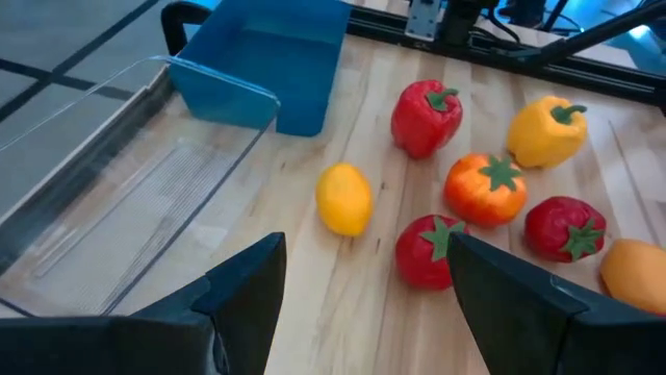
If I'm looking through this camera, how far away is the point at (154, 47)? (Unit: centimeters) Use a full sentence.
Relative to the camera, the point at (154, 47) sits at a depth of 193.3 centimeters.
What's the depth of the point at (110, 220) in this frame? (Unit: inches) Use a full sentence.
The point at (110, 220) has a depth from the camera of 12.8 inches.
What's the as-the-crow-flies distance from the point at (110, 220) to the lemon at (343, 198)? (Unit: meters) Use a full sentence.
The direct distance between the point at (110, 220) and the lemon at (343, 198) works out to 0.228 meters.
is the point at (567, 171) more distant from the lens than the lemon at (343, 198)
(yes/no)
Yes
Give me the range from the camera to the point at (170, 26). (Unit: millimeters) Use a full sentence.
The point at (170, 26) lies at roughly 525 millimeters from the camera.
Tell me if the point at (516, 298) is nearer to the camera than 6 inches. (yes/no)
Yes
